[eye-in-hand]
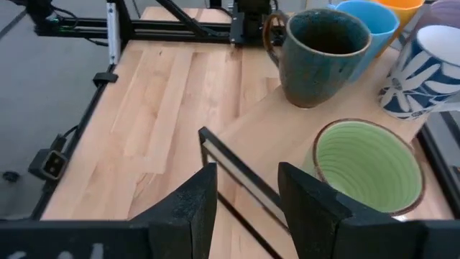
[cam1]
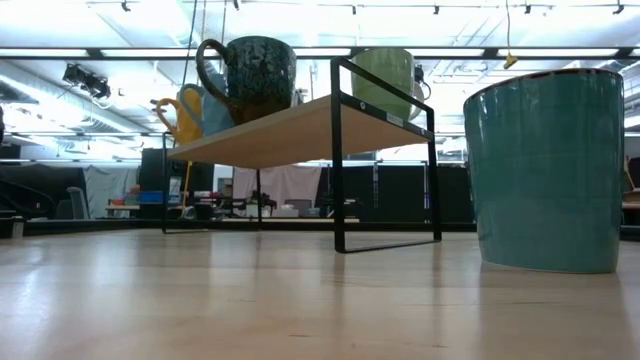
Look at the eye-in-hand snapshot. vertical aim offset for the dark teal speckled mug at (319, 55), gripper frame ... Up: 4.3 centimeters.
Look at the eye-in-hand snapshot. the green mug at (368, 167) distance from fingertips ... 17.1 centimeters.
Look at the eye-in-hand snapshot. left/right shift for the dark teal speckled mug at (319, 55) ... Right: 9.3 centimeters.
